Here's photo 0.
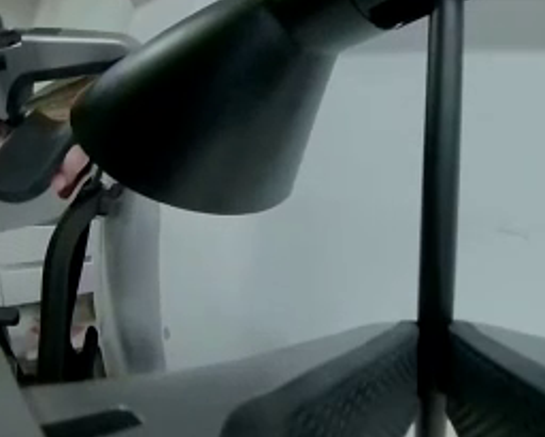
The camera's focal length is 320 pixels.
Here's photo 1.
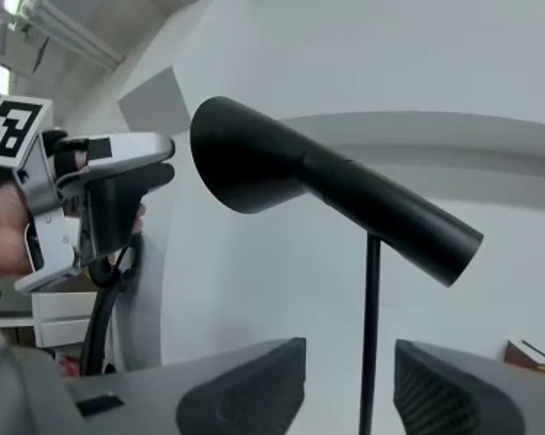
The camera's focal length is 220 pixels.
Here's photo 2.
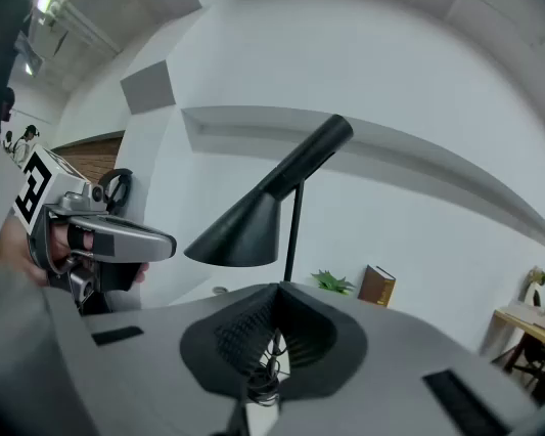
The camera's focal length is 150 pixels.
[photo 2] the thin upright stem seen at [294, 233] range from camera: 215 millimetres.
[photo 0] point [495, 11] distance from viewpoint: 353 millimetres.
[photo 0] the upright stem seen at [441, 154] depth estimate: 87 millimetres.
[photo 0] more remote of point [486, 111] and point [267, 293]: Point [267, 293].
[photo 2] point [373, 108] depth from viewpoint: 400 millimetres.
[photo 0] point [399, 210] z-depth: 512 millimetres.
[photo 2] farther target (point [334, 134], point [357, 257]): Point [357, 257].
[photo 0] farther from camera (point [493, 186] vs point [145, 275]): Point [145, 275].
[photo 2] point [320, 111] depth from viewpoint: 438 millimetres.
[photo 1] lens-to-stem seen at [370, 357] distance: 133 millimetres.
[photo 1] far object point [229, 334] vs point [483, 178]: Point [229, 334].
